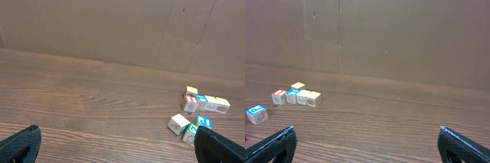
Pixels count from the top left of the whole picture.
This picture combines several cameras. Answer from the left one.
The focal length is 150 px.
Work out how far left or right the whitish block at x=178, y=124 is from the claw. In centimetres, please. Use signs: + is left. -13.4
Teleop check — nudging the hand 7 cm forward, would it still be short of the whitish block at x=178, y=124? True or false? true
